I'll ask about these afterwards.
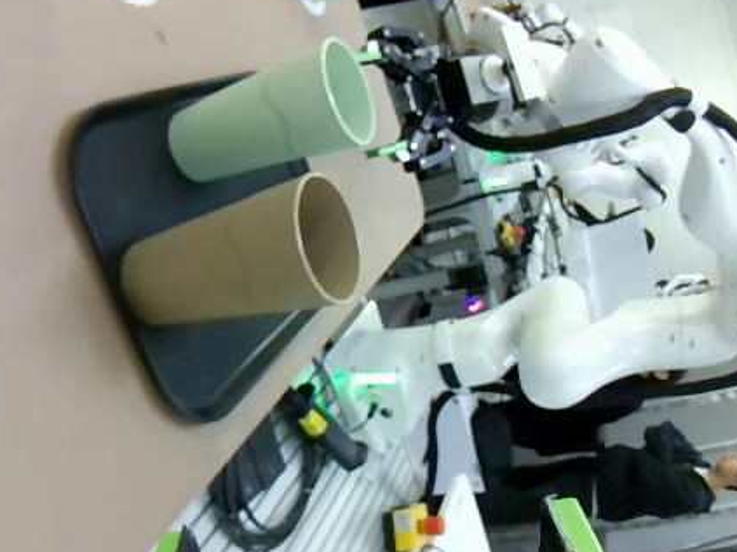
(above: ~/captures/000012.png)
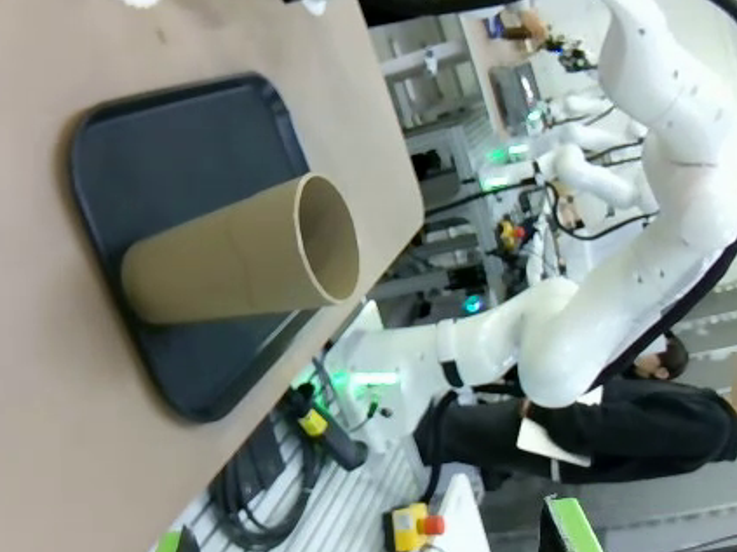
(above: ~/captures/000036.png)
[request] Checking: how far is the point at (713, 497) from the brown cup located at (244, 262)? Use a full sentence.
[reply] The real-world distance between the point at (713, 497) and the brown cup located at (244, 262) is approximately 373.8cm.
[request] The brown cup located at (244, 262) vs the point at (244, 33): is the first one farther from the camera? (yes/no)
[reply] no
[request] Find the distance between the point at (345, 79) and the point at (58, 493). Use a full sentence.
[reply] The estimated distance from the point at (58, 493) to the point at (345, 79) is 68.4cm.
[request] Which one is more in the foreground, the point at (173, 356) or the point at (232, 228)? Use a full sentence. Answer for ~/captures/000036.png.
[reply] From the camera's viewpoint, the closer of the point at (173, 356) and the point at (232, 228) is the point at (232, 228).
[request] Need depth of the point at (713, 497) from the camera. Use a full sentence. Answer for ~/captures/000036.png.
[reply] The estimated depth of the point at (713, 497) from the camera is 317.0cm.
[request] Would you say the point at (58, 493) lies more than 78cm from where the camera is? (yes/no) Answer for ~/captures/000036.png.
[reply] no
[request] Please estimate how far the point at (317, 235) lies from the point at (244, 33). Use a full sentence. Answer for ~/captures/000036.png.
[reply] The straight-line distance between the point at (317, 235) and the point at (244, 33) is 32.3cm.
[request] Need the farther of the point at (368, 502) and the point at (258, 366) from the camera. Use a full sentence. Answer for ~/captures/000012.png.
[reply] Measured from the camera, the farther of the point at (368, 502) and the point at (258, 366) is the point at (368, 502).
